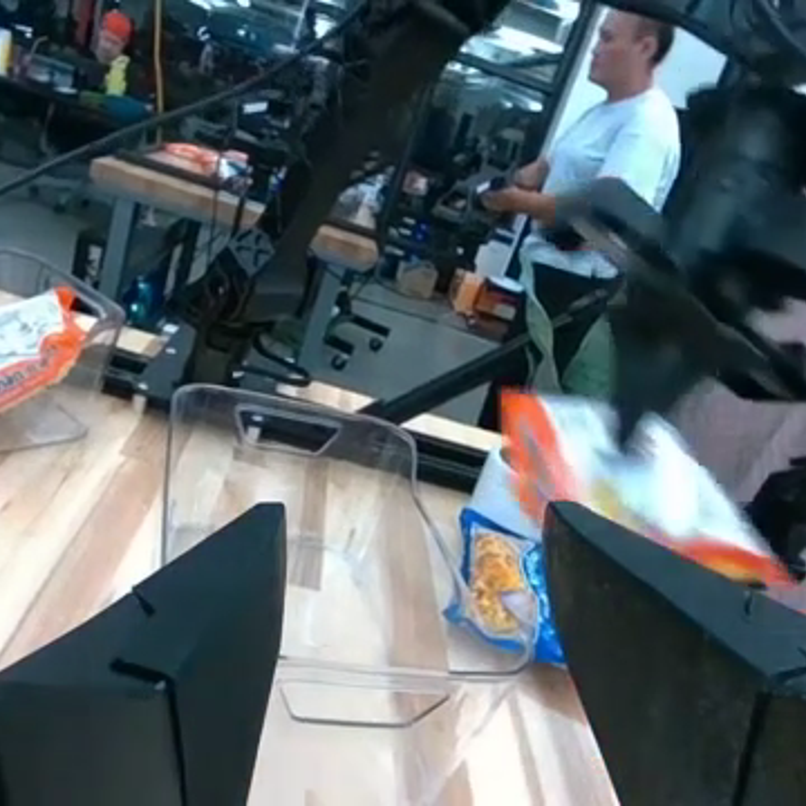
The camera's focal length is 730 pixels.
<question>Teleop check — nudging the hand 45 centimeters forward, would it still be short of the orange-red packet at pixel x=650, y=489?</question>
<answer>Nope.</answer>
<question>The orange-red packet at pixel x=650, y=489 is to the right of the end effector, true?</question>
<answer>Yep.</answer>
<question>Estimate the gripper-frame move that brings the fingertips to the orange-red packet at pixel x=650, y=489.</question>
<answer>13.5 centimeters to the right, then 10.0 centimeters down, then 22.0 centimeters forward.</answer>
